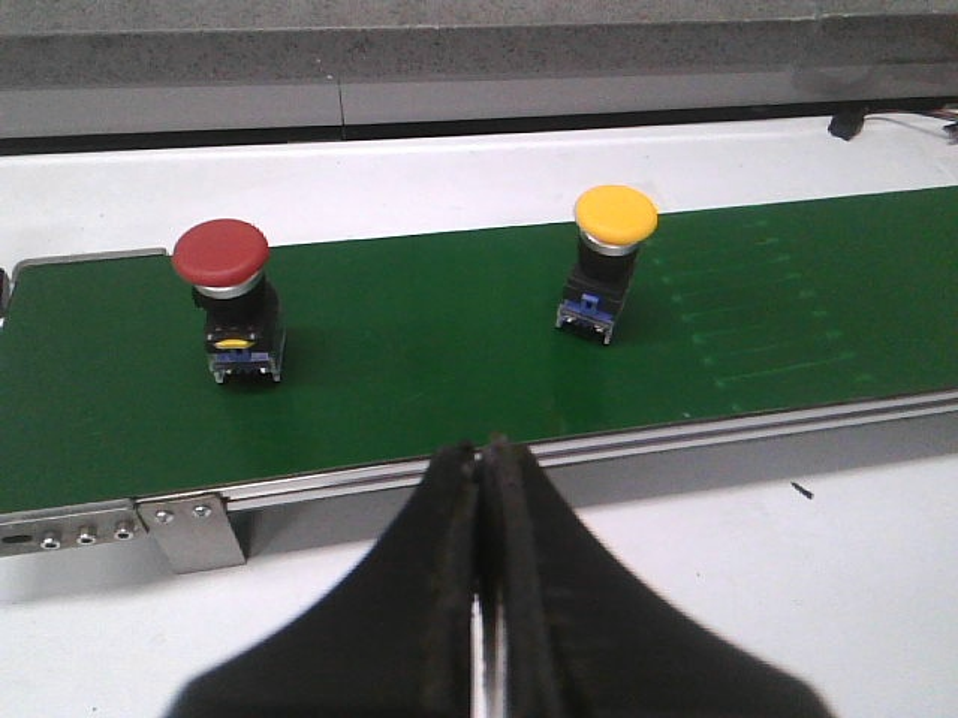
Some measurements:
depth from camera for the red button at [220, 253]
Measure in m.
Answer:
~0.30 metres
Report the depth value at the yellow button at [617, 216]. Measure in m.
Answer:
~0.32 metres
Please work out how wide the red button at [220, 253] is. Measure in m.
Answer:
~0.04 metres
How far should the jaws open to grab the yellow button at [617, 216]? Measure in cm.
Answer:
~4 centimetres
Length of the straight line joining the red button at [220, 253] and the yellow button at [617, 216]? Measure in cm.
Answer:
~17 centimetres
